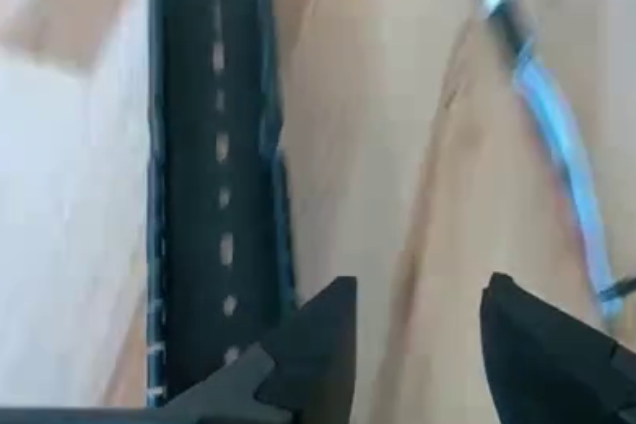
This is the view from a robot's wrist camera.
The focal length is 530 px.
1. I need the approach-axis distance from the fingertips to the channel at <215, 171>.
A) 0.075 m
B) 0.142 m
B
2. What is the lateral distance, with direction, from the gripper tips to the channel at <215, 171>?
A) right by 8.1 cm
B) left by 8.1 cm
B
